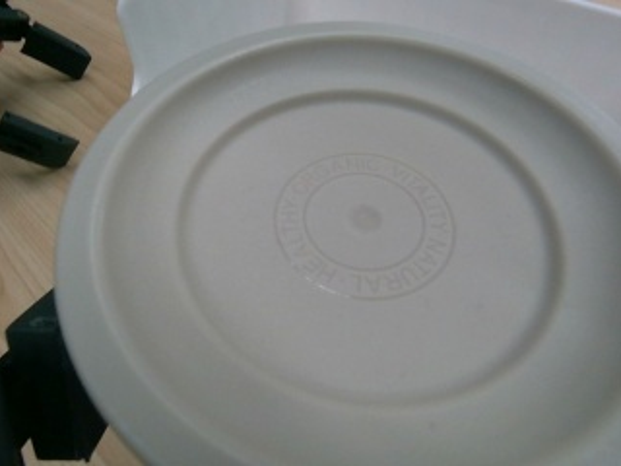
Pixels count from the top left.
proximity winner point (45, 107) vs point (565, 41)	Point (565, 41)
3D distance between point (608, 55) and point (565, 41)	1.9 cm
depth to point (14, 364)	6.1 cm
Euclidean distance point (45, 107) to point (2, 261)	13.3 cm
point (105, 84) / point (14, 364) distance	30.0 cm
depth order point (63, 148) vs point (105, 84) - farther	Point (105, 84)
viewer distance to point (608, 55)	19.1 cm
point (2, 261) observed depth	21.6 cm
